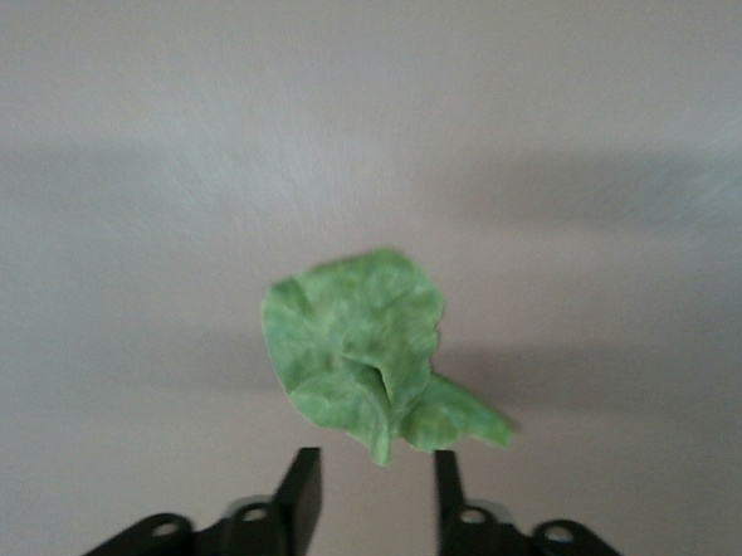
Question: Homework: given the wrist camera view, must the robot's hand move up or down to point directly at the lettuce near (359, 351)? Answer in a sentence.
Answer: It's up.

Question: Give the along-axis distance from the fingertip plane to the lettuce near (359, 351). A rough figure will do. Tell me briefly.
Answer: Around 9 cm forward.

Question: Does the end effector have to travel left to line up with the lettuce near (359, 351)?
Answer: Yes.

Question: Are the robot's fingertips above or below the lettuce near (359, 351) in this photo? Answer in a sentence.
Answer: In the photo, the robot's fingertips are below the lettuce near (359, 351).

